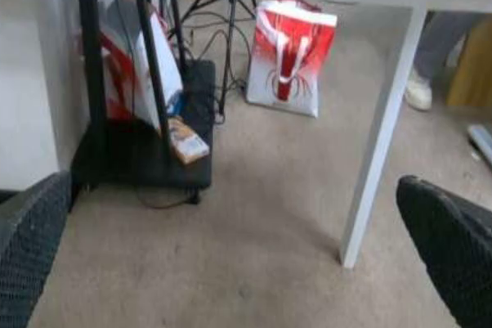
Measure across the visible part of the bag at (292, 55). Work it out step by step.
Actual size ≈ 26.4 cm
Endpoints: (254, 48), (323, 62)
Size in pixels = √((323 - 254)² + (62 - 48)²) = 70 px
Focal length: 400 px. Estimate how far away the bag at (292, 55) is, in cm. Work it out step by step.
Depth = focal length × actual size / size in pixels = 400 × 26.4 / 70 = 150.9 cm
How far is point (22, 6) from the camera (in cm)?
90.9
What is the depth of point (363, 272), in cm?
105.9
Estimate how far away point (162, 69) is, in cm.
121.8
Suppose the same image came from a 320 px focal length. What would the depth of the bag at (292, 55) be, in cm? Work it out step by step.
Depth = focal length × actual size / size in pixels = 320 × 26.4 / 70 = 120.7 cm
